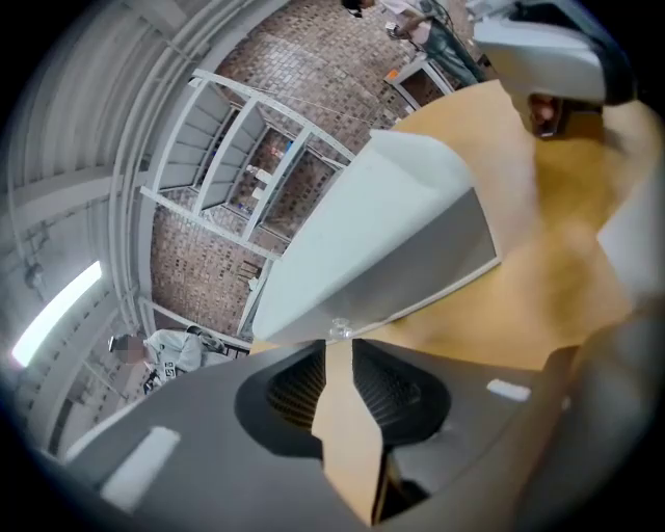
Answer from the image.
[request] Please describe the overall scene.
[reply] Dark gripper fingers appear at the bottom of a tilted fisheye view, facing a white and grey angular object on a light wood-coloured surface. Another white and black device is at the upper right. Behind them is an indoor space with a brick wall, white metal framing, a bright ceiling light and people near the edges of the view.
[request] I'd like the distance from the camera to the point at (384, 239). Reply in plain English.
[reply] Somewhere near 3.0 in.
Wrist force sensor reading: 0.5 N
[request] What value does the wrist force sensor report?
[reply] 0.5 N
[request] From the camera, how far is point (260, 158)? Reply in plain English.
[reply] The camera is 53.0 in from point (260, 158).
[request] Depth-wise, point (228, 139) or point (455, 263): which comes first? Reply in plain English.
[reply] That's point (455, 263).
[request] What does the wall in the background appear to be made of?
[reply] Brick
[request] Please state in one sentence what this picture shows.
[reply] A fisheye view from a gripper shows a large white and grey angular object on a light wood-coloured surface, with a brick-walled room in the background.
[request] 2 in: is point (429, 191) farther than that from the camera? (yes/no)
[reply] Yes
